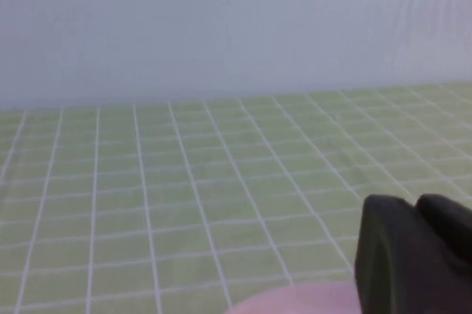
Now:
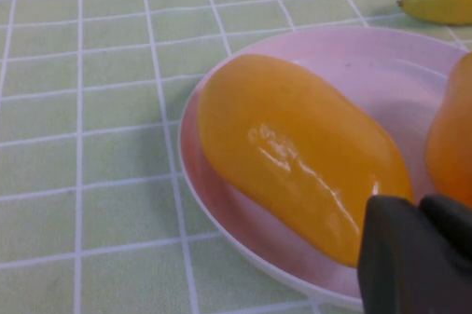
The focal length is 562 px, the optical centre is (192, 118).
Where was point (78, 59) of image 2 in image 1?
[87, 307]
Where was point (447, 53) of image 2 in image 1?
hidden
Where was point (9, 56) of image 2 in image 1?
[22, 303]
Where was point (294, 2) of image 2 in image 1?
[288, 249]
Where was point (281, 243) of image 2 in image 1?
out of view
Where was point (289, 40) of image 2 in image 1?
[285, 292]
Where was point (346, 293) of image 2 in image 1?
out of view
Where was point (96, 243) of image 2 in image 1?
out of view
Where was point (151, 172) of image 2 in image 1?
out of view
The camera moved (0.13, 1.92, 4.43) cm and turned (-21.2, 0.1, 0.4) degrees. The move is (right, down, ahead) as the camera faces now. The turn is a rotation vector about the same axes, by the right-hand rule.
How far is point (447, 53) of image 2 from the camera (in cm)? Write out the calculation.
Same point in image 1: hidden, so can't triangulate
Estimated depth ≈ 32.4 cm
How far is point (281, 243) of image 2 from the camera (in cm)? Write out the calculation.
Same point in image 1: out of view, so can't triangulate
Estimated depth ≈ 25.1 cm
